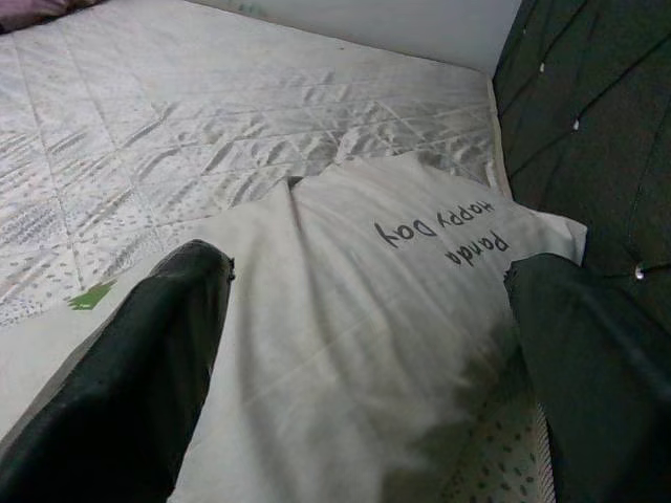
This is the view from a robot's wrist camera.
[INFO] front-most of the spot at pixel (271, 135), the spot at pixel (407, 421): spot at pixel (407, 421)
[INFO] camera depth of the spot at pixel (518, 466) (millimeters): 403
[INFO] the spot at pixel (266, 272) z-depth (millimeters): 320
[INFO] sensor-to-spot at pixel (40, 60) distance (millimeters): 881
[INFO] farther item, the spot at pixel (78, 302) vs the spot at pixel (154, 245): spot at pixel (154, 245)
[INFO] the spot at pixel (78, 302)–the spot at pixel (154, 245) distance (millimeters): 232
